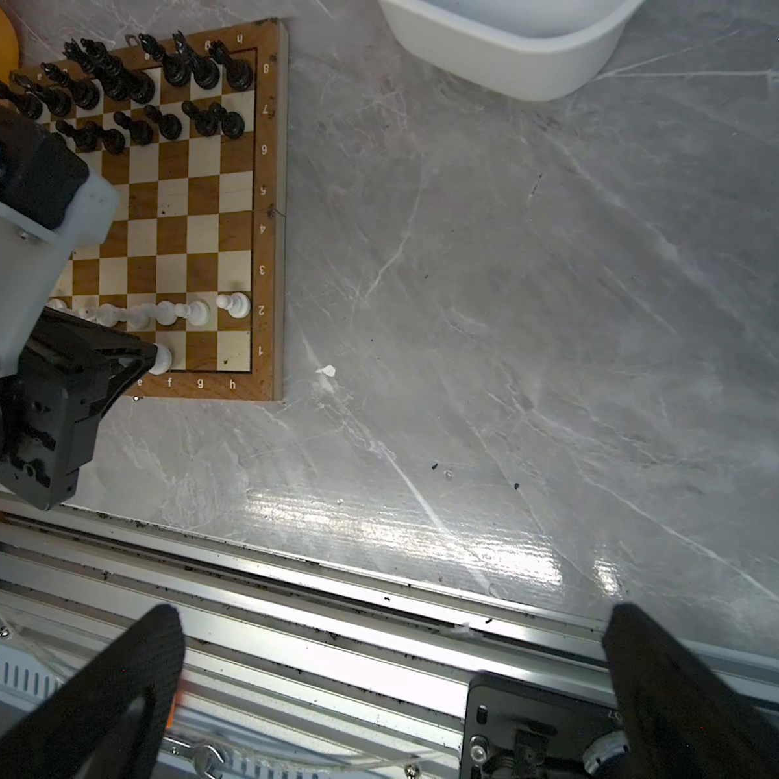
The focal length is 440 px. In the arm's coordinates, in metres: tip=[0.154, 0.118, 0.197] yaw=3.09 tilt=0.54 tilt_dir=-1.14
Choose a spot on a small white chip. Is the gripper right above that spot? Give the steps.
Small white chip: pixel (324, 370)
Going straight down, the gripper lands at: (469, 465)
Gap right in the image ≈ -0.098 m
Gap up in the image ≈ 0.057 m
Image right, in the arm's axes = (cos(yaw), sin(yaw)) = (cos(3.09), sin(3.09)) = (-0.999, 0.052)
Image up, in the arm's axes = (-sin(yaw), cos(yaw)) = (-0.052, -0.999)
Move = gap right × image right + gap up × image up = -0.098 × (-0.999, 0.052) + 0.057 × (-0.052, -0.999) = (0.095, -0.062) m
New position = tip + move = (0.154, 0.118) + (0.095, -0.062) = (0.249, 0.056) m
Length of the move = √(0.095² + (-0.062)²) = 0.113 m
Lined up (within 0.02 m)? 0.113 ≥ 0.02, so no
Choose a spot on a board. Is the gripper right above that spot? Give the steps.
Board: pixel (271, 202)
Going straight down, the gripper lands at: (469, 465)
Gap right in the image ≈ -0.129 m
Gap up in the image ≈ 0.162 m
Image right, in the arm's axes = (cos(yaw), sin(yaw)) = (cos(3.09), sin(3.09)) = (-0.999, 0.052)
Image up, in the arm's axes = (-sin(yaw), cos(yaw)) = (-0.052, -0.999)
Move = gap right × image right + gap up × image up = -0.129 × (-0.999, 0.052) + 0.162 × (-0.052, -0.999) = (0.120, -0.169) m
New position = tip + move = (0.154, 0.118) + (0.120, -0.169) = (0.274, -0.051) m
Length of the move = √(0.120² + (-0.169)²) = 0.207 m
Lined up (within 0.02 m)? 0.207 ≥ 0.02, so no
